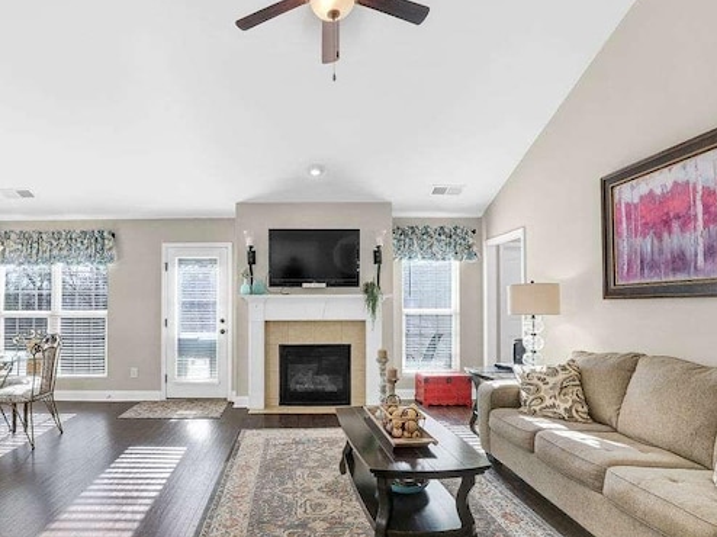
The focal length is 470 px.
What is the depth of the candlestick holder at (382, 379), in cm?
341.0
